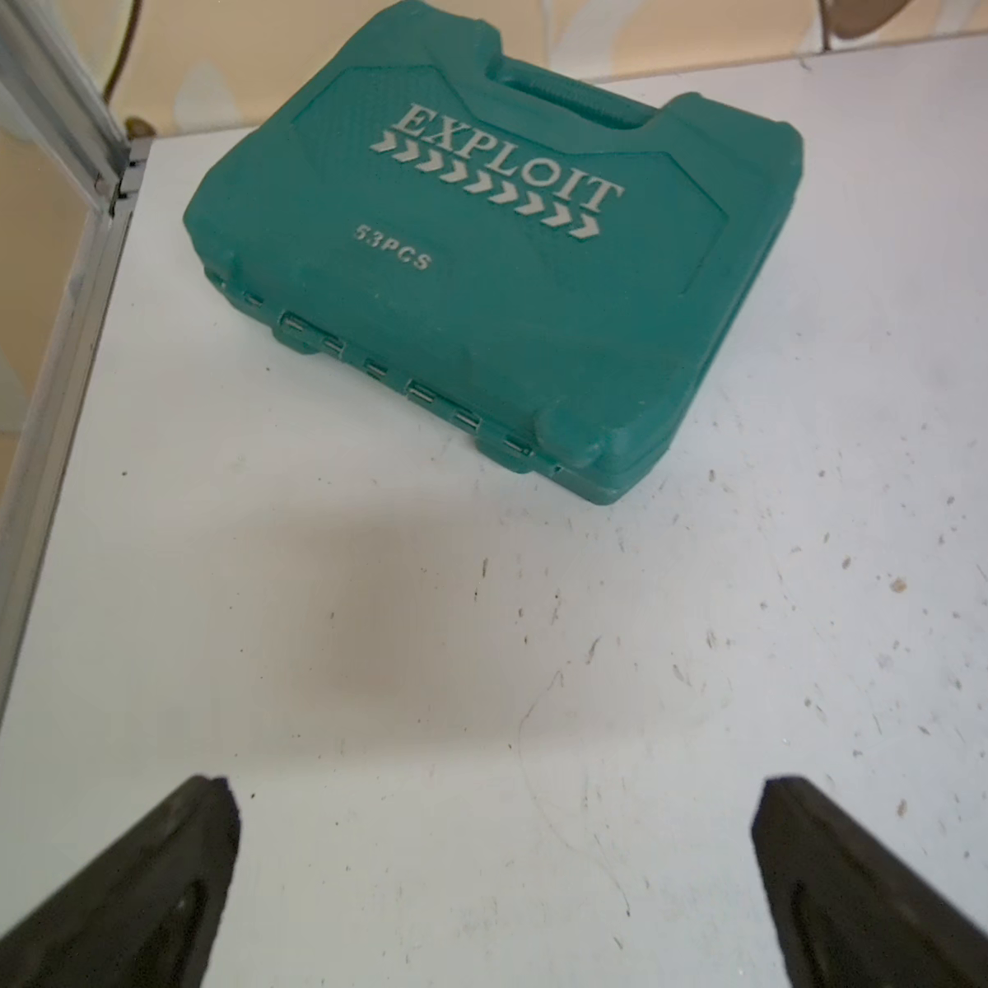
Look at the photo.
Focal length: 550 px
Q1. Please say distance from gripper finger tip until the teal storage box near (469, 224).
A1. approx. 21.3cm

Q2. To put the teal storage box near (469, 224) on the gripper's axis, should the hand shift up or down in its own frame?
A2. up

